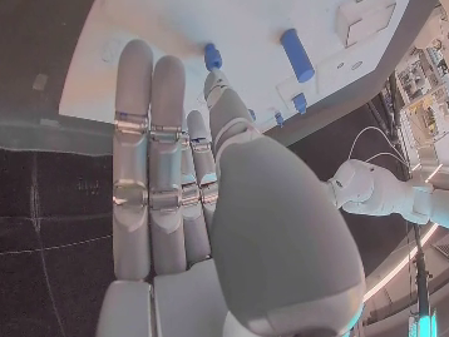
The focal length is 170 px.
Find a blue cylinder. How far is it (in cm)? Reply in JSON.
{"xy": [300, 62], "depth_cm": 13.5}
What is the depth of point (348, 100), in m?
0.484
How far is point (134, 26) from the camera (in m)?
0.093
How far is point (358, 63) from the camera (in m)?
0.248
